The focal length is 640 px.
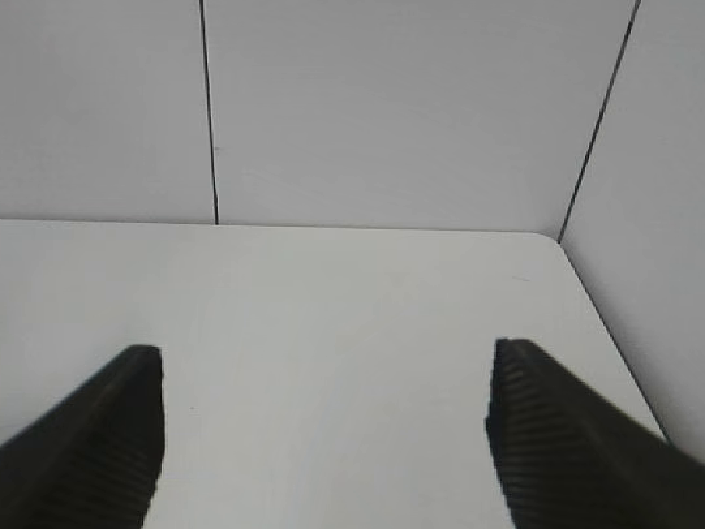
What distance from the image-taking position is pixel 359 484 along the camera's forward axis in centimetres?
46.4

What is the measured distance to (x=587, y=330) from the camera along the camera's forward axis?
0.621 metres

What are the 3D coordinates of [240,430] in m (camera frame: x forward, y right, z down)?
(0.491, -0.086, 0.127)

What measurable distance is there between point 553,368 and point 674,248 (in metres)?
0.486

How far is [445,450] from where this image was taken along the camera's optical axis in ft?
1.618

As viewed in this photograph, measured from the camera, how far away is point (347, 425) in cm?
50.4

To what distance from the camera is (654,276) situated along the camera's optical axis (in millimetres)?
559

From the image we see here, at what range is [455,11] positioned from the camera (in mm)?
587

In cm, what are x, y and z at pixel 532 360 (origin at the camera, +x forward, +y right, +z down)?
(10.8, 3.0, 1.6)

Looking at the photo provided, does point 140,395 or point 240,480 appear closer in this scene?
point 140,395

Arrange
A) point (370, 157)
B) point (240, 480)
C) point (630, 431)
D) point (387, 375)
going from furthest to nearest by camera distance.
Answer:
point (370, 157)
point (387, 375)
point (240, 480)
point (630, 431)

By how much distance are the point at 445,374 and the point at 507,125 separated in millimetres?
271

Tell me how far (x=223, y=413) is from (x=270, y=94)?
310 millimetres

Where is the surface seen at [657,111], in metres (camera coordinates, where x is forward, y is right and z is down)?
(0.559, 0.262, -0.132)

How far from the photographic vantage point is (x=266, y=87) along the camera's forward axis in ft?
2.032

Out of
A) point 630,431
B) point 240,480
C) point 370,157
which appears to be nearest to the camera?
point 630,431

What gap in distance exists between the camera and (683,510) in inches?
2.75

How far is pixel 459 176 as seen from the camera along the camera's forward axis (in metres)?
0.694

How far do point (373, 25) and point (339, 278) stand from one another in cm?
24.5

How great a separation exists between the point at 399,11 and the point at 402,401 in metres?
0.348

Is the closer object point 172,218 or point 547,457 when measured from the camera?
point 547,457

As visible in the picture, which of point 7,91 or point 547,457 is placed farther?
point 7,91

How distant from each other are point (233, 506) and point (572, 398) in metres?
0.392
